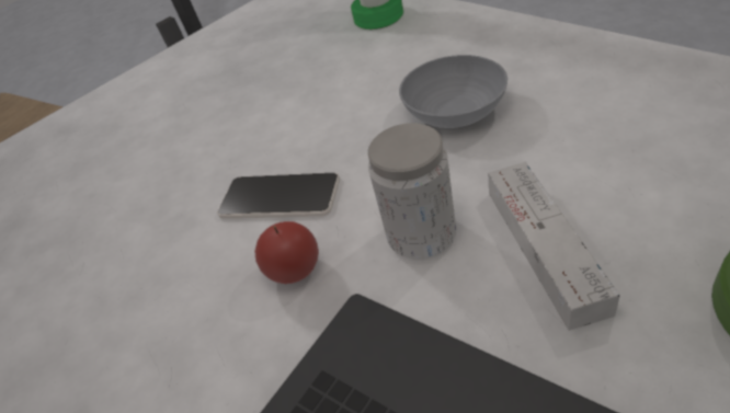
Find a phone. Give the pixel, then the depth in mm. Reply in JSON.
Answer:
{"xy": [280, 196], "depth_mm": 672}

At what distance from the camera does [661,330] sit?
451 millimetres

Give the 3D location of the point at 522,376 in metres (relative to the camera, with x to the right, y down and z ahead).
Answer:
(0.133, 0.144, 0.436)

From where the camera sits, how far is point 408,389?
0.449 m

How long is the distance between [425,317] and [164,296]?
30.2 cm

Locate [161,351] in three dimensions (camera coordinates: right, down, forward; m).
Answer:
(-0.212, 0.151, 0.548)

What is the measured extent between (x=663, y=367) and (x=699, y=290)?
0.297 ft

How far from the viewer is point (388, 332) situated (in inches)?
19.41

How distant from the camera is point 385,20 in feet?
3.100

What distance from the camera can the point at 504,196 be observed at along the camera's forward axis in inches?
21.83

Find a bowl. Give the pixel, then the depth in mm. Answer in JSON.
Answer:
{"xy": [454, 90], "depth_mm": 761}

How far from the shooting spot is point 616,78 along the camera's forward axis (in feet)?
2.346

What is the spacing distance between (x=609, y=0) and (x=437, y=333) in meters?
2.274

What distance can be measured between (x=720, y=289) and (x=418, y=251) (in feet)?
0.889

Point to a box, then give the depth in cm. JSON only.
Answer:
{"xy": [552, 248], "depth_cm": 49.4}

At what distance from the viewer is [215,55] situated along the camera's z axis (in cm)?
101.9

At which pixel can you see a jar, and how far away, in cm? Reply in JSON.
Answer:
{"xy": [412, 190], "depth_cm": 48.7}

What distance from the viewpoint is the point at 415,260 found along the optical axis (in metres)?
0.563
